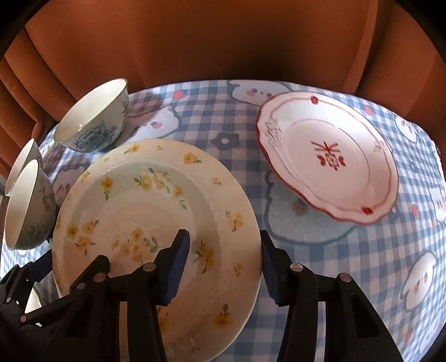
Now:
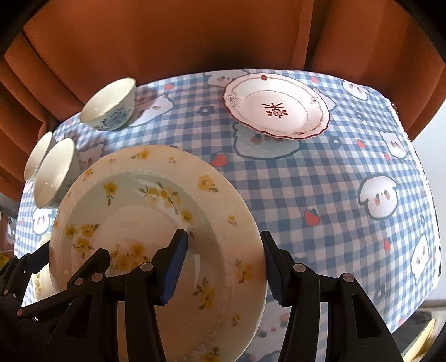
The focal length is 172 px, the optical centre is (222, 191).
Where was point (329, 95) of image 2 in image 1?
[383, 135]
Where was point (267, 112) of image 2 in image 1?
[318, 158]
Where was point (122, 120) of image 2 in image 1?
[104, 141]
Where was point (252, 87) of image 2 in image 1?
[298, 113]
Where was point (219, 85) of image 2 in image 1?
[249, 101]
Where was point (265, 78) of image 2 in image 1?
[316, 101]
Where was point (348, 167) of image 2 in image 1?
[401, 250]
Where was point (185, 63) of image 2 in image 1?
[204, 64]
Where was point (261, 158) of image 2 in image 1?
[304, 243]
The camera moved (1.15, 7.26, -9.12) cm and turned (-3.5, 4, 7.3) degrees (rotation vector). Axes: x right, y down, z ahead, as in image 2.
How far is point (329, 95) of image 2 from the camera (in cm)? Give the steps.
Same point in image 1: (383, 135)
Lens distortion: too large to triangulate
Estimated depth ≈ 28.7 cm
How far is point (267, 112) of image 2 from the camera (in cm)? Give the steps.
Same point in image 1: (318, 158)
Lens distortion: too large to triangulate
Estimated depth ≈ 25.5 cm
